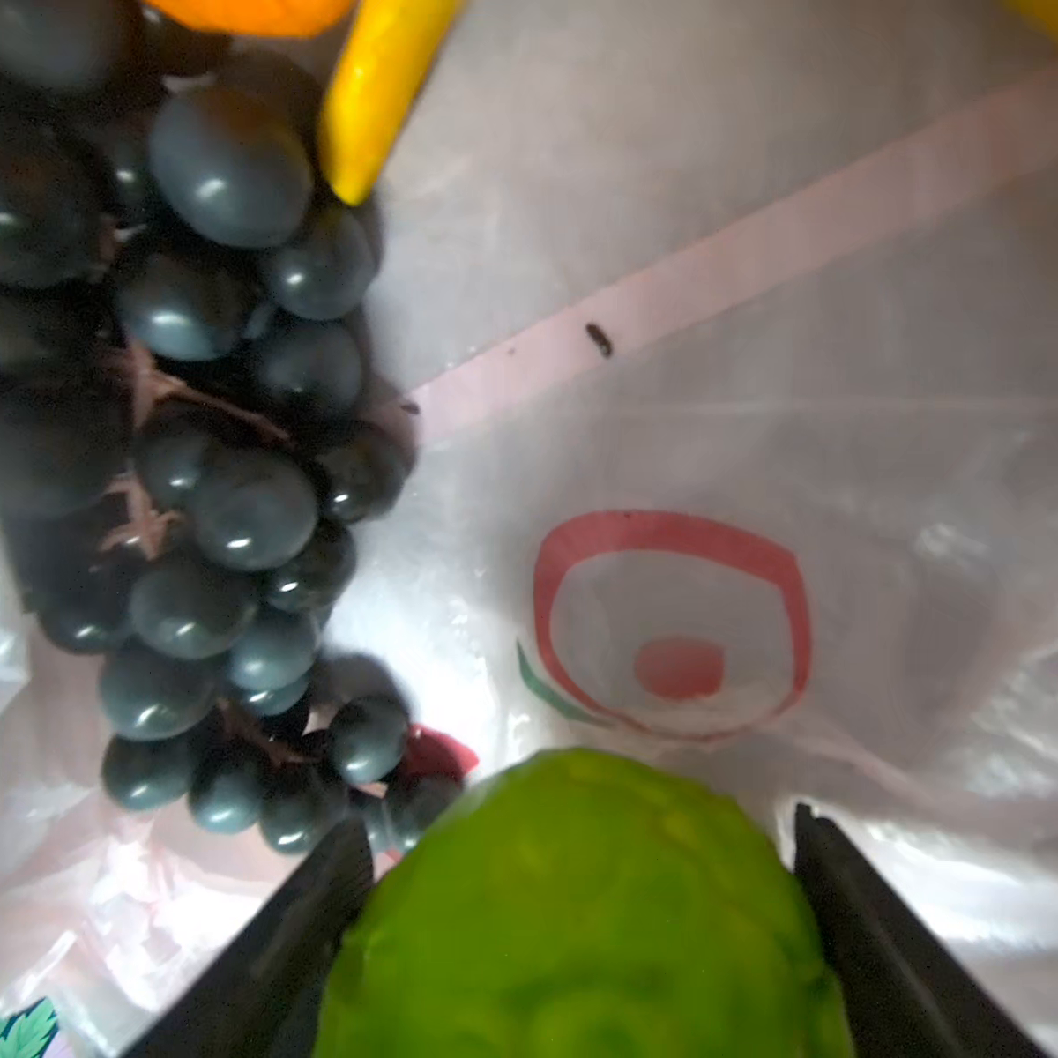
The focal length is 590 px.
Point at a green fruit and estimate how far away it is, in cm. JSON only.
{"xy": [589, 920], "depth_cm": 7.1}
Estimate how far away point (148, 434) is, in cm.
10.1
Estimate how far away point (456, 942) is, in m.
0.071
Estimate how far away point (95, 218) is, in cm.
8.3
